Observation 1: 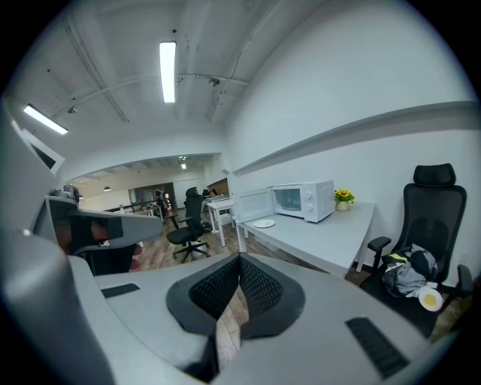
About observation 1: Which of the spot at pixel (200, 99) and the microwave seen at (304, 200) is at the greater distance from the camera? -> the spot at pixel (200, 99)
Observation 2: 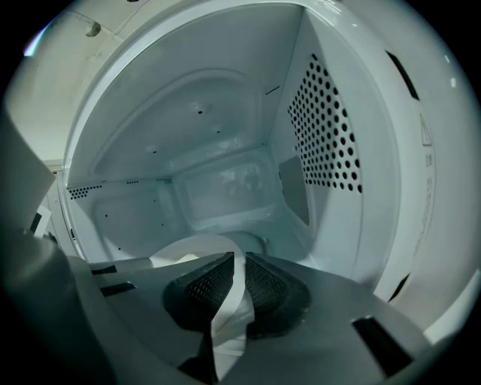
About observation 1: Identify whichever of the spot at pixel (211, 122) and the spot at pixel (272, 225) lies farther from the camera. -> the spot at pixel (211, 122)
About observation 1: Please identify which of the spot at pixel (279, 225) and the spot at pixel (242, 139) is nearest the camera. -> the spot at pixel (279, 225)
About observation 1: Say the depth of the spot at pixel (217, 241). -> 2.22 meters
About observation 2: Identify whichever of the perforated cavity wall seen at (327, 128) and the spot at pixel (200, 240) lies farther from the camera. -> the spot at pixel (200, 240)
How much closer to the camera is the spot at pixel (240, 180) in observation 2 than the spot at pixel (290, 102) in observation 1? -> 0.88 meters
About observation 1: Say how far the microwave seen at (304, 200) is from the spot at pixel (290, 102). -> 1.33 meters
